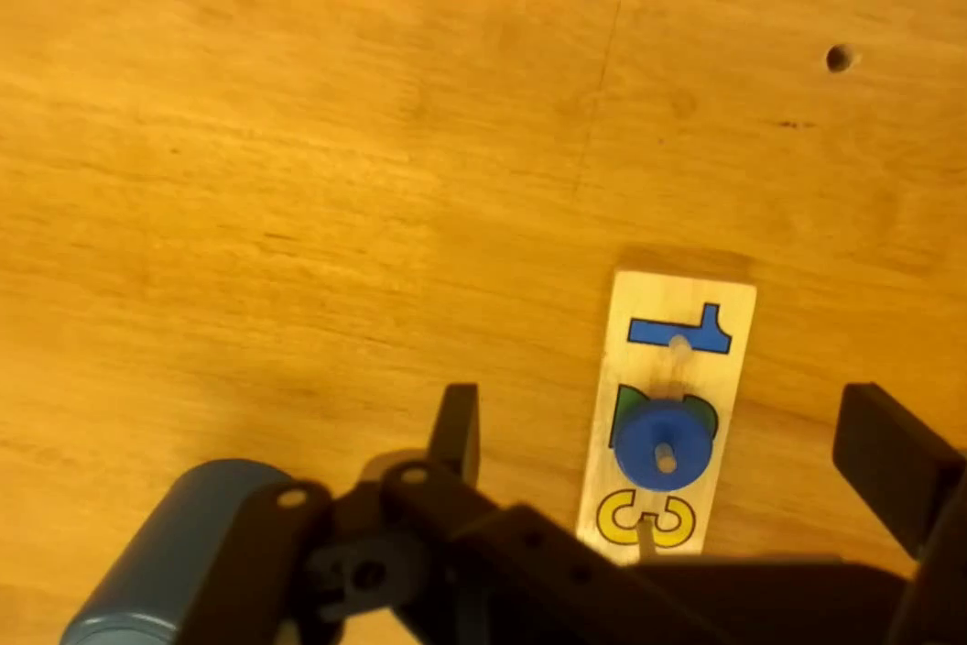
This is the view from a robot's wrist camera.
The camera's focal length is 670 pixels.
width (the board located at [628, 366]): 54mm
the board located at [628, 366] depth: 265mm
